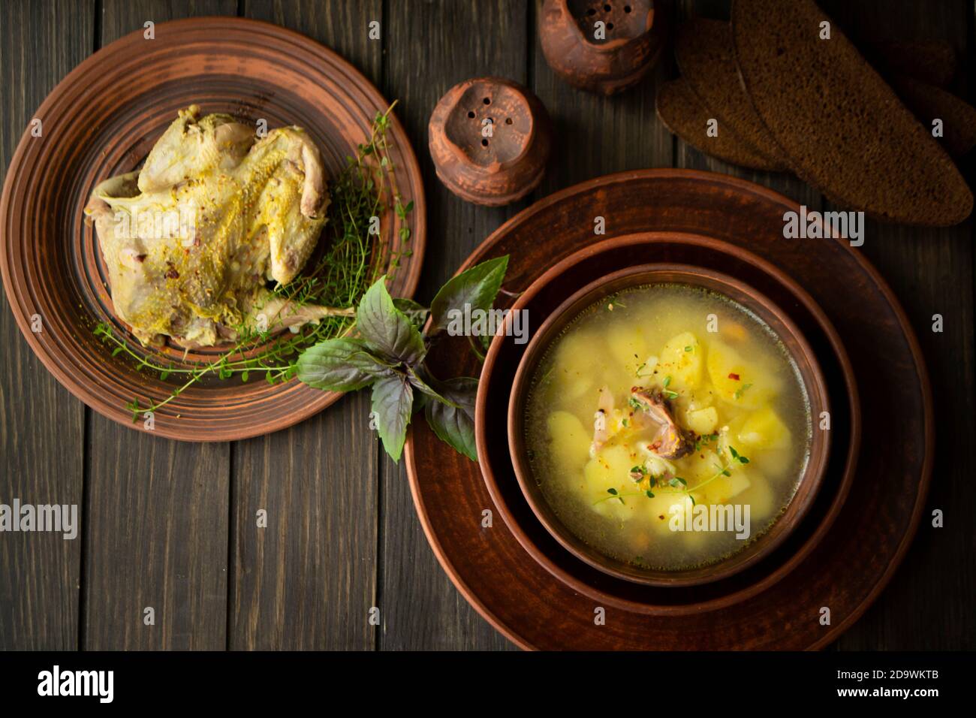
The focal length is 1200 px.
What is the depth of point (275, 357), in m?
0.631
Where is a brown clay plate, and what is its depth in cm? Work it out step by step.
Pixel: (859, 517)
Edges: (477, 607), (887, 286)
Size in pixels = √((887 - 477)² + (607 - 286)²) = 521 px
Physical size ≈ 25.9 cm
Distance from the camera = focal length × physical size / size in pixels = 1200 × 25.9 / 521 = 59.7 cm
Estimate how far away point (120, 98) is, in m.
0.643
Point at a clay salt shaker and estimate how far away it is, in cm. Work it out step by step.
Pixel: (490, 140)
Edges: (477, 77), (503, 203)
Size in pixels = √((503 - 477)² + (203 - 77)²) = 129 px
Physical size ≈ 6.4 cm
Distance from the camera = focal length × physical size / size in pixels = 1200 × 6.4 / 129 = 59.5 cm
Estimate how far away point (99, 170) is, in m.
0.645
